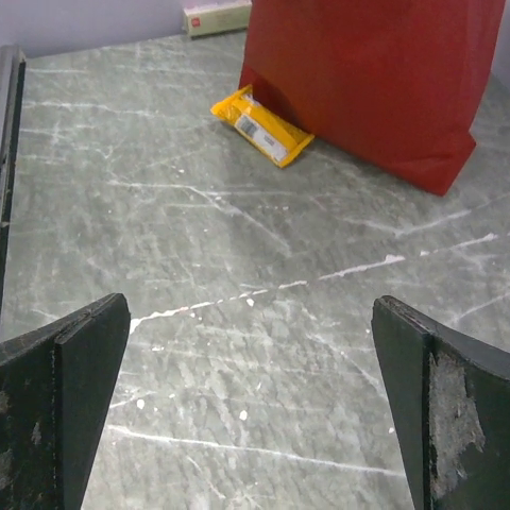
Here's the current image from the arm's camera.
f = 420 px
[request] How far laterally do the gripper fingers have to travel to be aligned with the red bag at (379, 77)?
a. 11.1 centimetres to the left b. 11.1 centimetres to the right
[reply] b
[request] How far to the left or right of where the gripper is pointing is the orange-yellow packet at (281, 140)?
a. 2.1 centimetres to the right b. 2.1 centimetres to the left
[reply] a
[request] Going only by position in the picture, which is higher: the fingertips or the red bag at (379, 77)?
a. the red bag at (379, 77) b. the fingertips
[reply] a
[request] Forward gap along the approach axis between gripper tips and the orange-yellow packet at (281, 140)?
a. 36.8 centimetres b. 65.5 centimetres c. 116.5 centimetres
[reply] a
